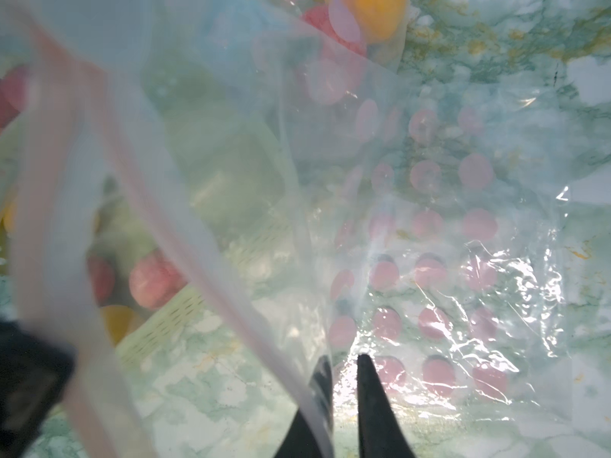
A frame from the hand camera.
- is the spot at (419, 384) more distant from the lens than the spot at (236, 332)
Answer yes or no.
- no
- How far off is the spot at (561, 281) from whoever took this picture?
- about 19cm
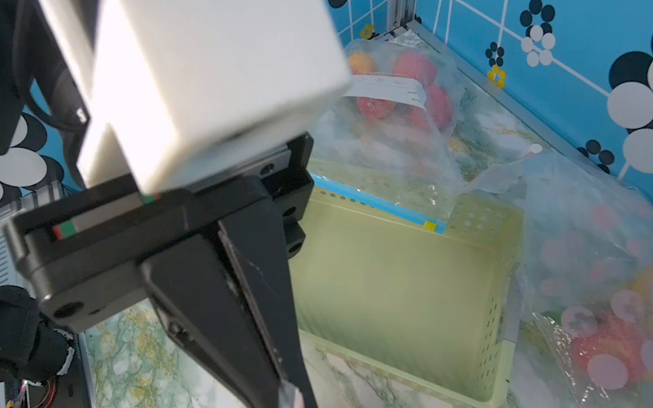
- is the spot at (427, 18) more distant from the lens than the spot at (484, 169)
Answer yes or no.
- yes
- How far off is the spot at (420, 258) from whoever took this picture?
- about 51cm
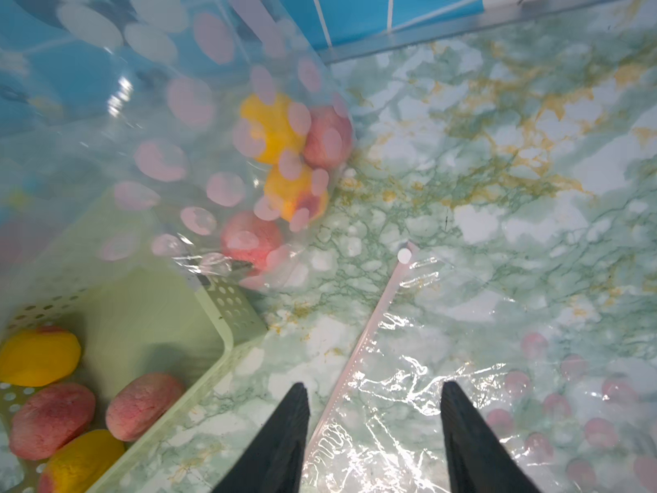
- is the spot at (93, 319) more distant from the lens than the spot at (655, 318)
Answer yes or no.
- yes
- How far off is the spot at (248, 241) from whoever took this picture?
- about 27cm
